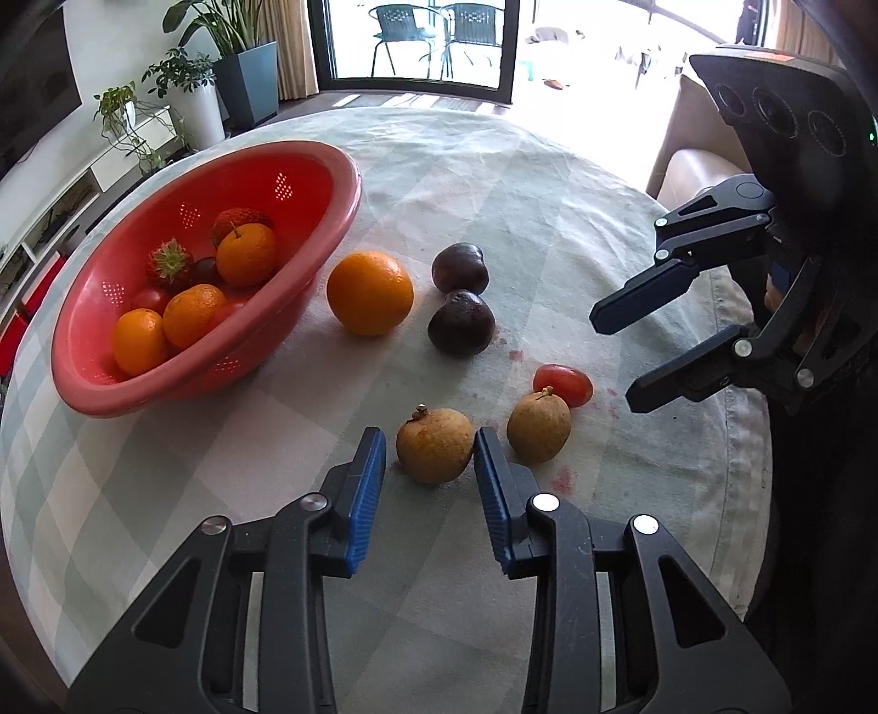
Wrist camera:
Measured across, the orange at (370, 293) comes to 0.038 m.
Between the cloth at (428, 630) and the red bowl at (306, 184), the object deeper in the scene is the red bowl.
